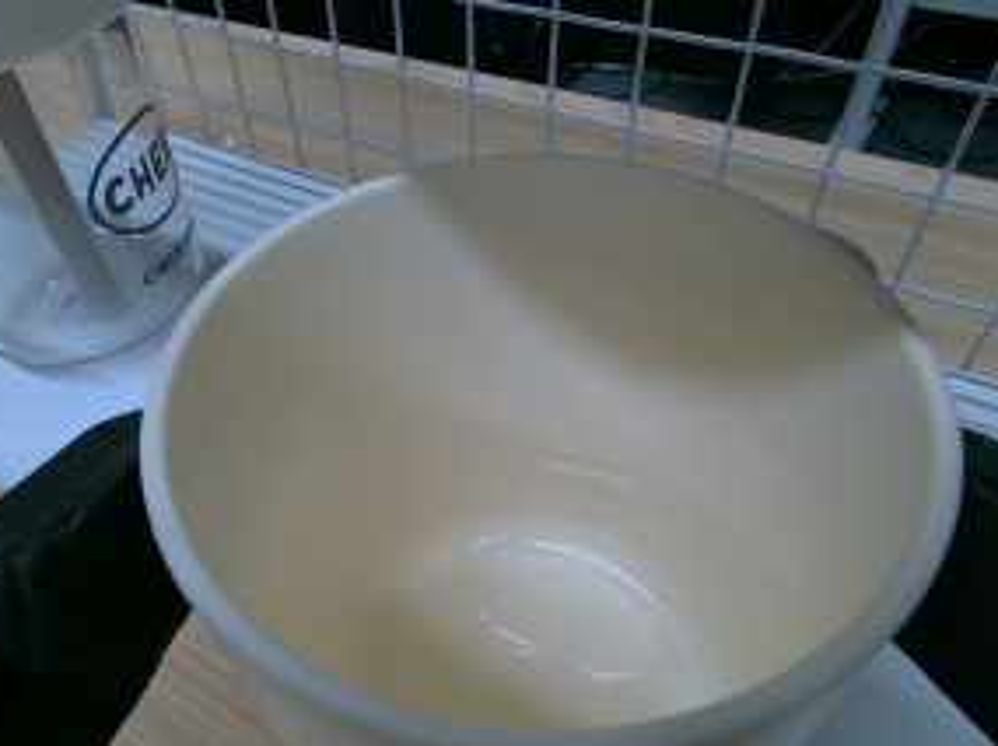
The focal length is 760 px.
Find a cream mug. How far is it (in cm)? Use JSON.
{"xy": [551, 439], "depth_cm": 13.8}
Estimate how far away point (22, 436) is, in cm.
19.9
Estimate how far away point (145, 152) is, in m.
0.185
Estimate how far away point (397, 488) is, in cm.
13.4
